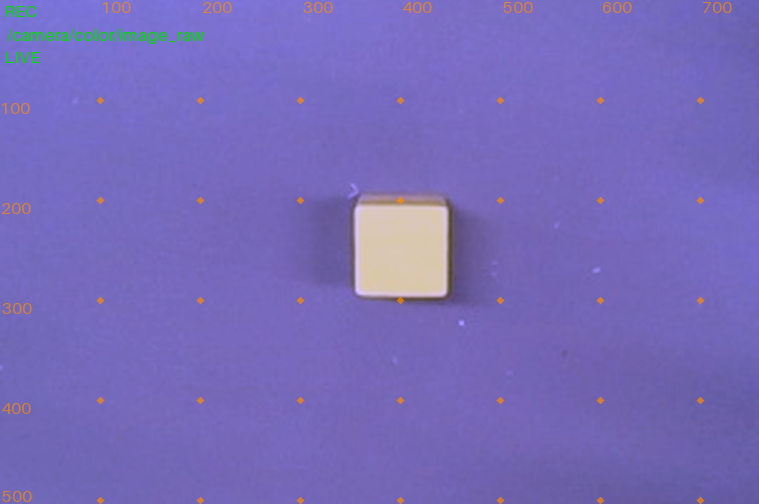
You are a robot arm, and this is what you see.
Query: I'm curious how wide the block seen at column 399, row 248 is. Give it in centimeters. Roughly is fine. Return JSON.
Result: {"estimate_cm": 5}
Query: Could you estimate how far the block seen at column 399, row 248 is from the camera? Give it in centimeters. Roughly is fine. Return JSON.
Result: {"estimate_cm": 52}
